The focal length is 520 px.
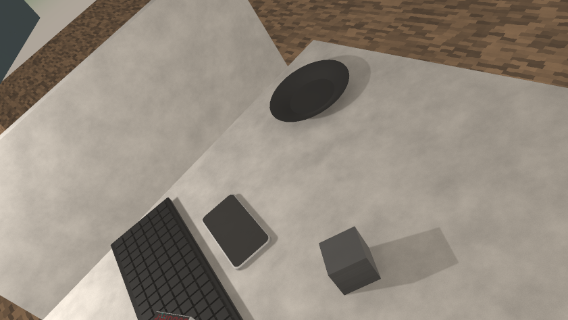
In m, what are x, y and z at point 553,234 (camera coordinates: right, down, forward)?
(0.294, 0.081, 0.564)

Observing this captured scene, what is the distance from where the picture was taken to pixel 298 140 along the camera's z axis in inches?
34.46

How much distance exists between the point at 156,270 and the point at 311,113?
14.18 inches

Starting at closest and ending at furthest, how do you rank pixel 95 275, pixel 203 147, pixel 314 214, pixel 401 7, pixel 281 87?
pixel 314 214 → pixel 95 275 → pixel 281 87 → pixel 203 147 → pixel 401 7

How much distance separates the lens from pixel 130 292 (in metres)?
0.80

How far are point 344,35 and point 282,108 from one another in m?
1.57

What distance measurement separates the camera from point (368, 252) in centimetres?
63.8

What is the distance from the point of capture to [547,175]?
0.61 metres

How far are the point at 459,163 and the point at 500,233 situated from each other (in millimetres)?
122

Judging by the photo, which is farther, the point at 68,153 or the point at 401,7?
the point at 401,7

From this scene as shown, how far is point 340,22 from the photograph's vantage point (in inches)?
98.15

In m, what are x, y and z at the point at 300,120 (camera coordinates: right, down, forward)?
(0.027, -0.066, 0.875)

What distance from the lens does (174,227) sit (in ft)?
2.79

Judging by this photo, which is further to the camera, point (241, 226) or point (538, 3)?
point (538, 3)

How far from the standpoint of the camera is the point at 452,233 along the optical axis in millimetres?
623

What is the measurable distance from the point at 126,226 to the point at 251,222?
1.538ft

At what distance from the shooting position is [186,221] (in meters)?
0.87

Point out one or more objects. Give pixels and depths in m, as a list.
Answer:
- phone [236, 231]: 0.788 m
- keyboard [171, 272]: 0.783 m
- block [348, 261]: 0.605 m
- plate [309, 90]: 0.946 m
